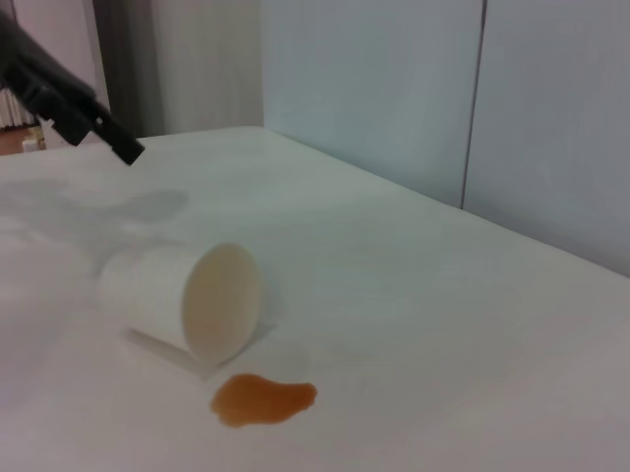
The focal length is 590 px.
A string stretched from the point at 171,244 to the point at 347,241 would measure 15.9 cm.
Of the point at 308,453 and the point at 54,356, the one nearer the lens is the point at 308,453.
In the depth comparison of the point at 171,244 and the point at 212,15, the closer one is the point at 171,244.
